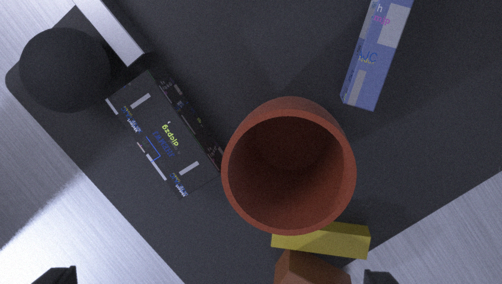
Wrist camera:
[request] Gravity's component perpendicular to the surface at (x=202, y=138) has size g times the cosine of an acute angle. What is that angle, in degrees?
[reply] 90
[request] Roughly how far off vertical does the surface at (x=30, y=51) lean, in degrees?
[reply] 51
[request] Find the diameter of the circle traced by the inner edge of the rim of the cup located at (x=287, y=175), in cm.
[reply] 7.2
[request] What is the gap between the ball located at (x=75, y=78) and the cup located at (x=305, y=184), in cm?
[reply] 10.3
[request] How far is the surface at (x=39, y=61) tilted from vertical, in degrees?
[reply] 68
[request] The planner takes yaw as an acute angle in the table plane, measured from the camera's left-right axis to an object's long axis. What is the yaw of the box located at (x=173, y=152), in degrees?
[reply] 56
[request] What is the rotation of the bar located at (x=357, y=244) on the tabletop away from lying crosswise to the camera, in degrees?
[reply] 5
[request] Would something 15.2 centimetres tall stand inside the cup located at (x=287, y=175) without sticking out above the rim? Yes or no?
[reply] No
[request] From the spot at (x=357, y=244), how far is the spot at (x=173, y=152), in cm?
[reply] 16.1
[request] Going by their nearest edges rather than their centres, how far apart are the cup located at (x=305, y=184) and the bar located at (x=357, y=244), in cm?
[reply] 3.6
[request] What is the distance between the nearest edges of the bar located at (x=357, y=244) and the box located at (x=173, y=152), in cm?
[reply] 6.0
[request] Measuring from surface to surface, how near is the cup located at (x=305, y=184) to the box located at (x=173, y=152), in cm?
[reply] 1.8
